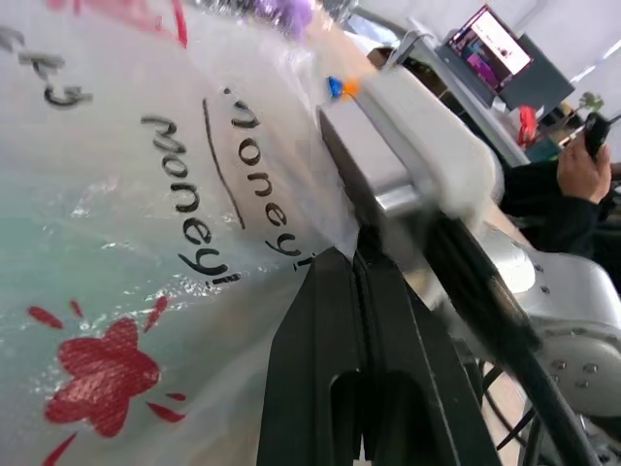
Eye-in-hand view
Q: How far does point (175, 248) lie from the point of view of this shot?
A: 0.090m
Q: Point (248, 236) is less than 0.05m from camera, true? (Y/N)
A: N
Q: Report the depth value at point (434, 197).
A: 0.087m
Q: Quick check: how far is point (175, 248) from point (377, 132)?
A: 0.058m
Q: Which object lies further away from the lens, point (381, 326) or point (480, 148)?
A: Point (480, 148)
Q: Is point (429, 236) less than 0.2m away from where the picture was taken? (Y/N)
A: Y
